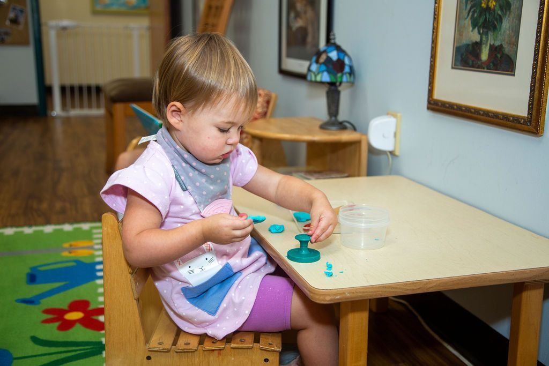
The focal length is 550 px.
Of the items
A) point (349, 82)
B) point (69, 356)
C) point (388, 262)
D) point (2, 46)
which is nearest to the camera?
point (388, 262)

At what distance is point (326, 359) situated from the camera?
1.13 metres

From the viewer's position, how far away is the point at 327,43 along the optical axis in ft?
7.45

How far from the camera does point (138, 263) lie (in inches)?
39.6

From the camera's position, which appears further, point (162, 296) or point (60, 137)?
point (60, 137)

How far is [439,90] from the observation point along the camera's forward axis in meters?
1.55

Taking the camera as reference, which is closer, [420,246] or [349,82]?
[420,246]

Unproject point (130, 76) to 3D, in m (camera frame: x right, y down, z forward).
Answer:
(-2.02, -1.49, 7.73)

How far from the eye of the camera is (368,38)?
6.42ft

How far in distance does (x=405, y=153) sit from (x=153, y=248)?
40.7 inches

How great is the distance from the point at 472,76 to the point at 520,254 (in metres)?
0.56

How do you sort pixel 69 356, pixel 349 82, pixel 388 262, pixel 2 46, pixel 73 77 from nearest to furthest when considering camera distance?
pixel 388 262 → pixel 69 356 → pixel 349 82 → pixel 2 46 → pixel 73 77

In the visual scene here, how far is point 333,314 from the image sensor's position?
3.89ft

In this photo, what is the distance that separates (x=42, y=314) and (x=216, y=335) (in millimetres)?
932

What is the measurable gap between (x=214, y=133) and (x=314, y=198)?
0.28 metres

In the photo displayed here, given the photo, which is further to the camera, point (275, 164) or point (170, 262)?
point (275, 164)

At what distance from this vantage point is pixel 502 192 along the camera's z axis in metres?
1.35

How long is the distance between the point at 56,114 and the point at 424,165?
5.50 m

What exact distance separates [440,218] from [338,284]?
1.57ft

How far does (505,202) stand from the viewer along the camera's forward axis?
1.34 meters

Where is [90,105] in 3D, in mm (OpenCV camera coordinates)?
(-2377, -1003, 7141)

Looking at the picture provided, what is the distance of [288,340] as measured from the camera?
137 centimetres

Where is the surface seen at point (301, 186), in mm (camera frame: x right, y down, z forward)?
(62, 9, 1272)
